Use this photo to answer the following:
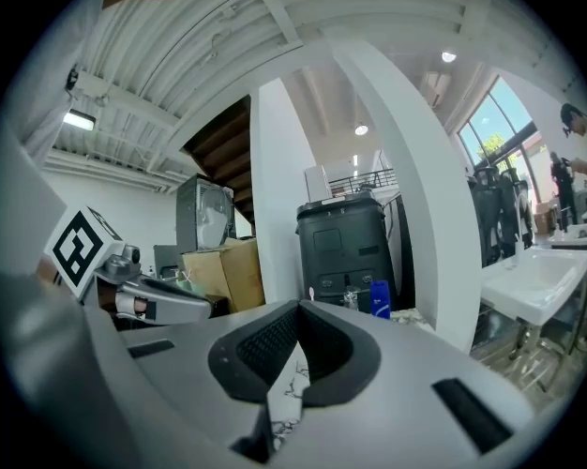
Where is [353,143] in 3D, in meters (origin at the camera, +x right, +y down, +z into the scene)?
(2.345, -3.587, 4.689)

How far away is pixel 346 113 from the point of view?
3708 millimetres

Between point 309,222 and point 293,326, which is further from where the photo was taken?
point 309,222

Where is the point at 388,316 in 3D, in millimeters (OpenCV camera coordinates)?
(276, 242, 332)

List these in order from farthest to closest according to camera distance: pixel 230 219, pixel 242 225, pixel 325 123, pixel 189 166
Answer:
pixel 325 123 → pixel 242 225 → pixel 189 166 → pixel 230 219

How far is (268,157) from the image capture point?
100.3 centimetres

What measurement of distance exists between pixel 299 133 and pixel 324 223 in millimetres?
2175

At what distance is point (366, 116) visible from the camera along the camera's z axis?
377.4 centimetres

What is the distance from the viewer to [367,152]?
4.767 meters

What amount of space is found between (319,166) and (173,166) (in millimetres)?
2514

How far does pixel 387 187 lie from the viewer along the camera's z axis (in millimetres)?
4607

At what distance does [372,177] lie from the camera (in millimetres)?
4973

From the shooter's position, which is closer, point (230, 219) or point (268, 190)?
point (268, 190)

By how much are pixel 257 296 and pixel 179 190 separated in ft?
5.233

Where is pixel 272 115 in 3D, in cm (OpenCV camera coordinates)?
(-22.5, -120.6, 118.3)

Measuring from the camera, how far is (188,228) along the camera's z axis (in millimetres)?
1310

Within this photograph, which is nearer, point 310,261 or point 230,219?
point 310,261

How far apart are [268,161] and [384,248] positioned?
3.224 feet

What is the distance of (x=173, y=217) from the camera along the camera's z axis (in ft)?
8.622

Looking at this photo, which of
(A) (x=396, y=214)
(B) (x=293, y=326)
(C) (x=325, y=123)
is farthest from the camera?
(C) (x=325, y=123)

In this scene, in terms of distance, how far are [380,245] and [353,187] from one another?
212.06 inches

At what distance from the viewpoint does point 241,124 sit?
143.7 centimetres

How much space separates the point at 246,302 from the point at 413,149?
3.576 ft
